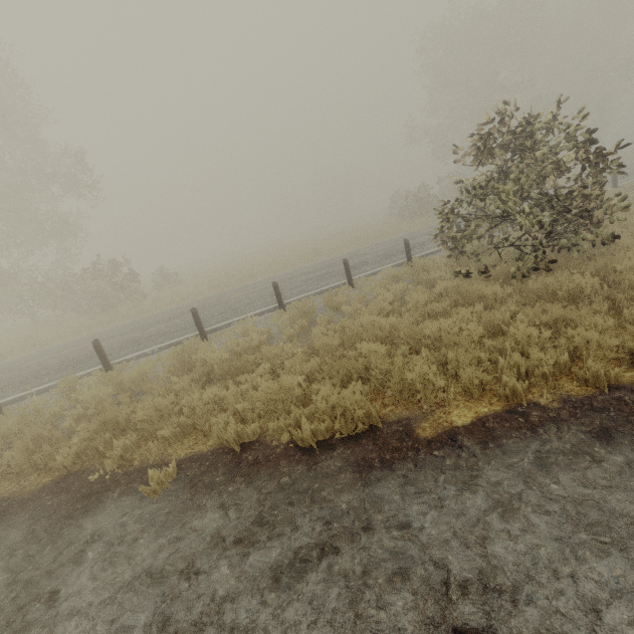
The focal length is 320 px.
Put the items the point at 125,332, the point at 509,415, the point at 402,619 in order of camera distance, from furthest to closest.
the point at 125,332
the point at 509,415
the point at 402,619

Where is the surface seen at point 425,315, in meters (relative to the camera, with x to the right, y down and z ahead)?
(2.45, -0.02, 7.26)

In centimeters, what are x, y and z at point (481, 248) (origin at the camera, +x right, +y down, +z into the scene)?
(491, -203, 960)

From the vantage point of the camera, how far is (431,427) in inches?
161

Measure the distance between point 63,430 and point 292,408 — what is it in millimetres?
4887

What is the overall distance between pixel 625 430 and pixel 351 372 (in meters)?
3.20

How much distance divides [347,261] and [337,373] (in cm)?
633

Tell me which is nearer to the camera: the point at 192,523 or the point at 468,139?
the point at 192,523

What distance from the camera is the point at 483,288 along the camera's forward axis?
6.71 meters

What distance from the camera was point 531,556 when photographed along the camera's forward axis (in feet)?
8.42

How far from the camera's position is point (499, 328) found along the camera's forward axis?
5.83 m

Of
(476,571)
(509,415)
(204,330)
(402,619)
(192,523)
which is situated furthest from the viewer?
(204,330)

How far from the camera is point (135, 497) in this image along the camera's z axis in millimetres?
4293

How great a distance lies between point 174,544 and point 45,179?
27.9m

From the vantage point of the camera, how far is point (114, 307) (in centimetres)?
2077

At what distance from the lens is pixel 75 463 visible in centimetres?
524

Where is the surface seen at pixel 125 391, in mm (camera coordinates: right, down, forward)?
(-4313, 1674, 7203)

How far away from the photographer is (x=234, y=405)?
5.39 meters

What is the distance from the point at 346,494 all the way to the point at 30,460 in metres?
5.44

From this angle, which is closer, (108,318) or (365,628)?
(365,628)

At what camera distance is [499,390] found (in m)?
4.13

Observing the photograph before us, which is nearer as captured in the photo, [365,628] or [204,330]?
[365,628]
